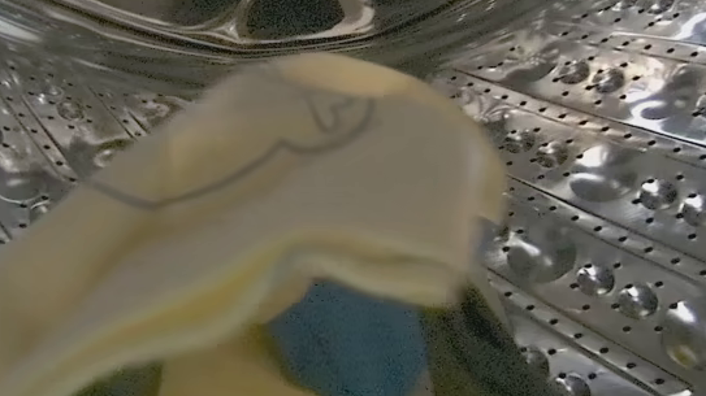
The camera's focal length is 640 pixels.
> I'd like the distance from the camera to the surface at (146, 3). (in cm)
28 cm
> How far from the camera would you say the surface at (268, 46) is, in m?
0.30 m
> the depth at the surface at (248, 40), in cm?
29 cm
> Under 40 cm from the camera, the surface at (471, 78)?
yep
